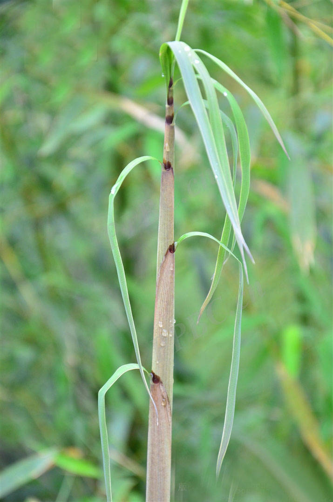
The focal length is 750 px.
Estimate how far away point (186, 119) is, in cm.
99.3
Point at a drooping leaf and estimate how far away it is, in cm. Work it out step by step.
Location: (233, 358)
Edge pixels: (215, 238), (217, 475)
Size in the image = √((217 - 215)² + (475 - 238)²) = 237 px
Actual size ≈ 11.9 cm
Depth = focal length · actual size / size in the image = 750 · 11.9 / 237 = 37.7 cm
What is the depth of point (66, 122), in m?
0.901
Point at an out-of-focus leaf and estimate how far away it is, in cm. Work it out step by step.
Location: (302, 205)
Edge pixels: (294, 135), (306, 271)
Size in the image = √((306 - 294)² + (271 - 135)²) = 137 px
Actual size ≈ 14.1 cm
Depth = focal length · actual size / size in the image = 750 · 14.1 / 137 = 77.2 cm
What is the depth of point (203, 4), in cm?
92.0
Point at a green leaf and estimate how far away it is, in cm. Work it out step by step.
Location: (119, 261)
Edge pixels: (121, 171), (156, 412)
Size in the image = √((156 - 121)² + (412 - 171)²) = 244 px
Actual size ≈ 11.8 cm
Depth = focal length · actual size / size in the image = 750 · 11.8 / 244 = 36.3 cm
